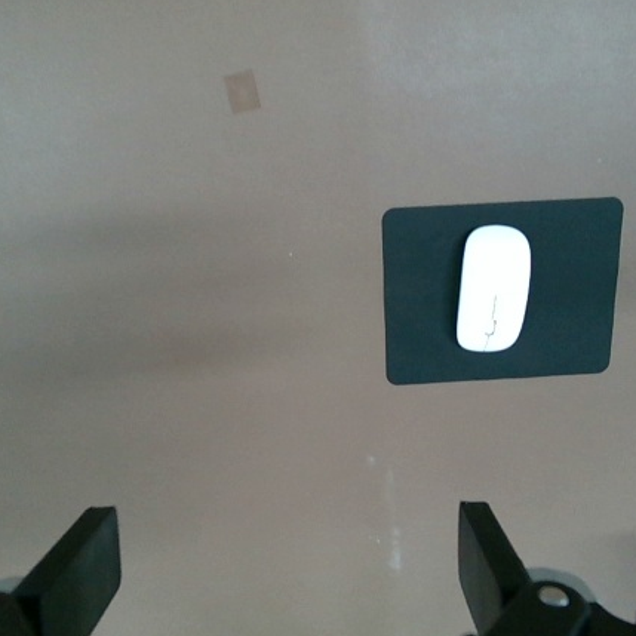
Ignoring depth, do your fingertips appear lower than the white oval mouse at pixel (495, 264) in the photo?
yes
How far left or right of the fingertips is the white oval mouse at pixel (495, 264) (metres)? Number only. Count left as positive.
-0.151
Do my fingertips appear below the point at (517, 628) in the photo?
no
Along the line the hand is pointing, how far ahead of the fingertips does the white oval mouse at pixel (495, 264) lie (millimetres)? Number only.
326
